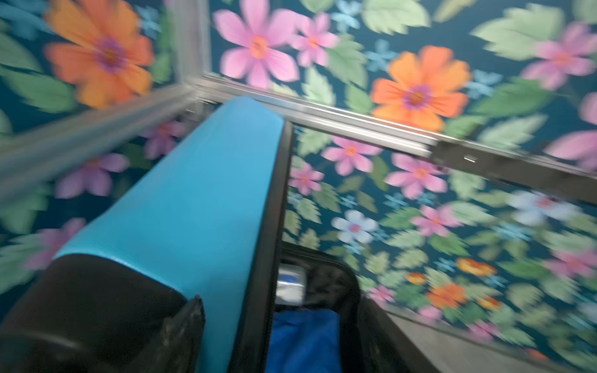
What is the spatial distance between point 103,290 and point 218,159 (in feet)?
0.32

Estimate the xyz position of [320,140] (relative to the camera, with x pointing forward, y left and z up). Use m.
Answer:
(0.400, -0.037, 0.078)

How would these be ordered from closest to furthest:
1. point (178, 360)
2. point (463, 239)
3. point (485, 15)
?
point (178, 360) < point (485, 15) < point (463, 239)

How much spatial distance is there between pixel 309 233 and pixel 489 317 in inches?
18.00

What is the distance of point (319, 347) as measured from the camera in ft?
1.31

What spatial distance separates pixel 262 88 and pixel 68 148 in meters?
0.26

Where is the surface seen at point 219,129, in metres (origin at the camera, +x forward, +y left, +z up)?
(0.180, 0.068, 0.045)

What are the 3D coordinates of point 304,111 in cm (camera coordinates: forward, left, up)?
(35.1, -0.8, 11.2)

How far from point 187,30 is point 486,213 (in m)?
0.57

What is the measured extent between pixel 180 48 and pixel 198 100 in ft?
0.24

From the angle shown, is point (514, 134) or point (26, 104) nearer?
point (26, 104)

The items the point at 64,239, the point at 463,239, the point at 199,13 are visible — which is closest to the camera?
the point at 64,239

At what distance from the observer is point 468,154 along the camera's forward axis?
1.069 feet

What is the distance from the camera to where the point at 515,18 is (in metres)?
0.27

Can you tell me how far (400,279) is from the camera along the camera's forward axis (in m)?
0.55

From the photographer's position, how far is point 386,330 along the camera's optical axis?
0.07 m

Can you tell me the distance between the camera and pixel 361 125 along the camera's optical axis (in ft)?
1.14

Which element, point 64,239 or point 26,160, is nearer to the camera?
point 26,160

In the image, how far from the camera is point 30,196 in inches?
7.85

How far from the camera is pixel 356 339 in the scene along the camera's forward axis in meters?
0.41

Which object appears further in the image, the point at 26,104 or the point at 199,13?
the point at 199,13

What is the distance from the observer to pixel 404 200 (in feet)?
1.42

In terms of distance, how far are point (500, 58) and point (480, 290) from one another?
44.9 centimetres
